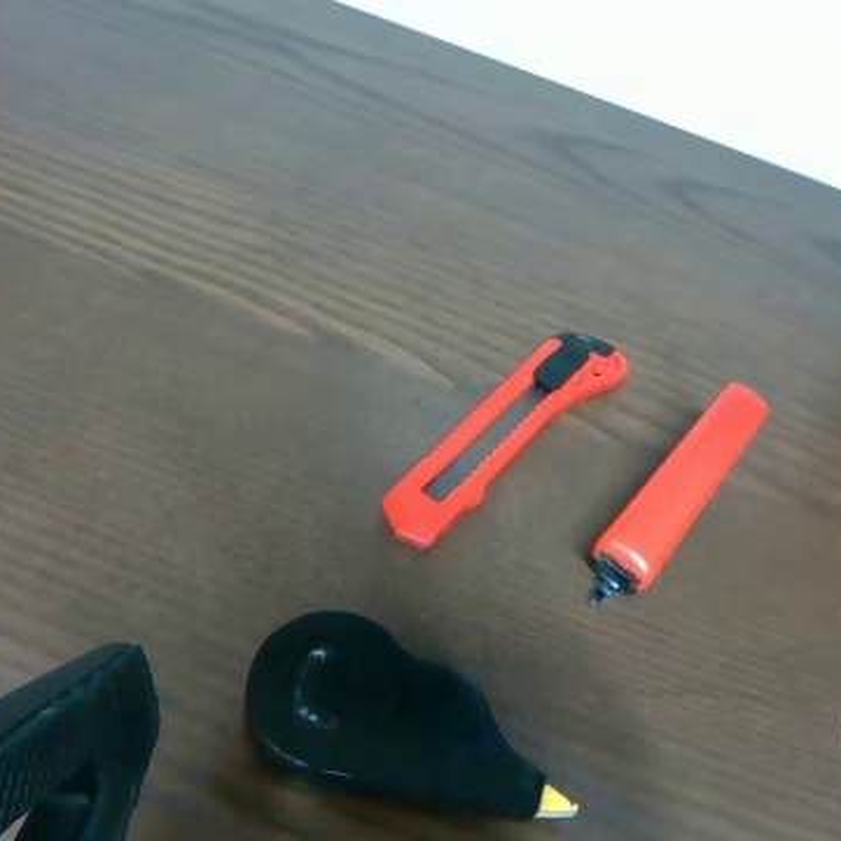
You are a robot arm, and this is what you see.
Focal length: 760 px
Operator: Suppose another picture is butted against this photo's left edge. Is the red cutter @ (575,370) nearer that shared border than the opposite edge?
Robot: No
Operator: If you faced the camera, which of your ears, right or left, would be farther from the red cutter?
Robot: Right
